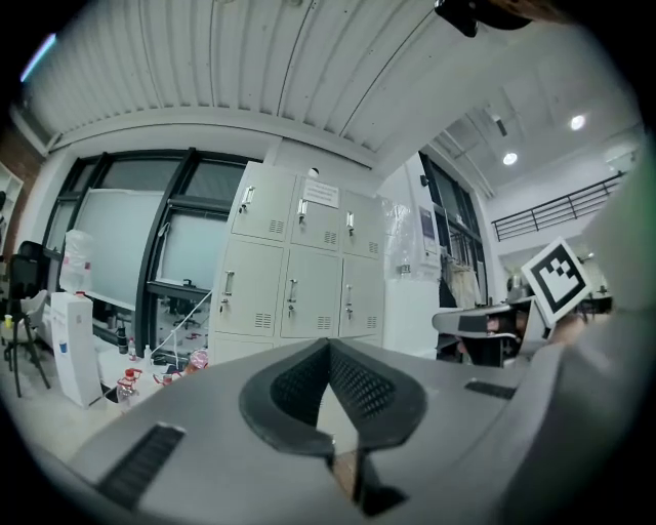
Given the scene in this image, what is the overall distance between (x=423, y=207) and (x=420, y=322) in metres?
1.851

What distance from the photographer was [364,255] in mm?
904

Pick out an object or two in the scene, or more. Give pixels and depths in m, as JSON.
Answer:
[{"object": "lockers", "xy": [292, 268], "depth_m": 0.737}]

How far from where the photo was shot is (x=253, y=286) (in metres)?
0.657

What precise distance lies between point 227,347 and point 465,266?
10.142ft

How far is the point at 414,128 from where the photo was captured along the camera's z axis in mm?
1060

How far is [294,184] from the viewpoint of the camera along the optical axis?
0.821 m

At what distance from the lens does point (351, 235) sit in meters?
0.894

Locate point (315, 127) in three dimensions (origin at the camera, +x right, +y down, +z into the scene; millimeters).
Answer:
(-119, -1520, 1415)

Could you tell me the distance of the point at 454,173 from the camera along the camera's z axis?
348.1 cm

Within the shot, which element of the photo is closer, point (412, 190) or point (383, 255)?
point (383, 255)

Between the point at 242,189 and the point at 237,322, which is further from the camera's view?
the point at 242,189

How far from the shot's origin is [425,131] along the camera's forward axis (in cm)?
103.6

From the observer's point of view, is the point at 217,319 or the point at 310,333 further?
the point at 310,333

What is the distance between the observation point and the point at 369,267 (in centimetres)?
90.2

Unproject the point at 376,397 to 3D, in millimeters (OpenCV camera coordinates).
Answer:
(25, 66, 60)

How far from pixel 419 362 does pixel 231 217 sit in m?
0.831

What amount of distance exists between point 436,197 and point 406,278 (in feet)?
10.212
